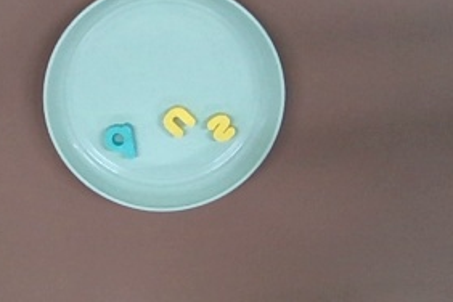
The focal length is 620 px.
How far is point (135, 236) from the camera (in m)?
0.58
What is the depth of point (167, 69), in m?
0.53
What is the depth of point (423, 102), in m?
0.54
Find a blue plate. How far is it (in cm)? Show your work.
Location: (166, 81)
Edge pixels: (44, 95), (283, 95)
Size in pixels = 283 - 44 = 239 px
Real size ≈ 19.8 cm
Depth = focal length * real size / size in pixels = 620 * 19.8 / 239 = 51.4 cm
